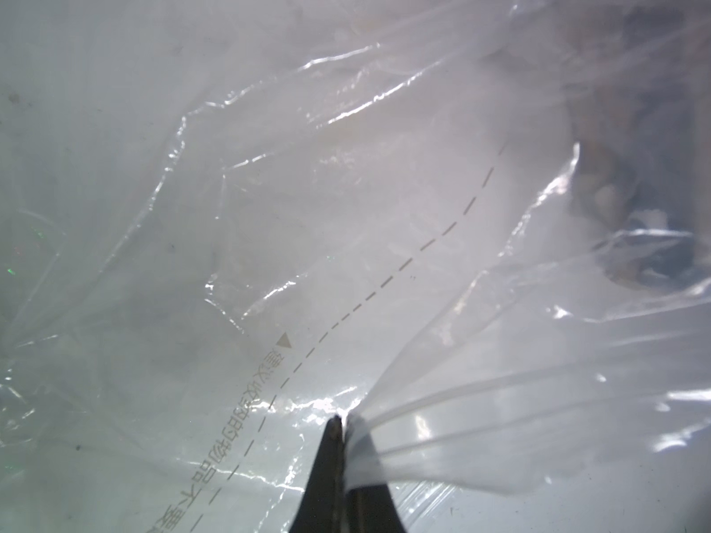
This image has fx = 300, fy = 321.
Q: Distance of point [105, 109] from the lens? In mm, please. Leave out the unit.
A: 148
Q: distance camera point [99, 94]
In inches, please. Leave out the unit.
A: 5.8
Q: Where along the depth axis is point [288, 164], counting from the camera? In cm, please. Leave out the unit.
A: 18.0
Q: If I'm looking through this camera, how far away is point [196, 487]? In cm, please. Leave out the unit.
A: 15.0
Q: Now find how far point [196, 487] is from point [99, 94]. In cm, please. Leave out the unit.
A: 19.4
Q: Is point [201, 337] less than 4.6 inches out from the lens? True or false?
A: False
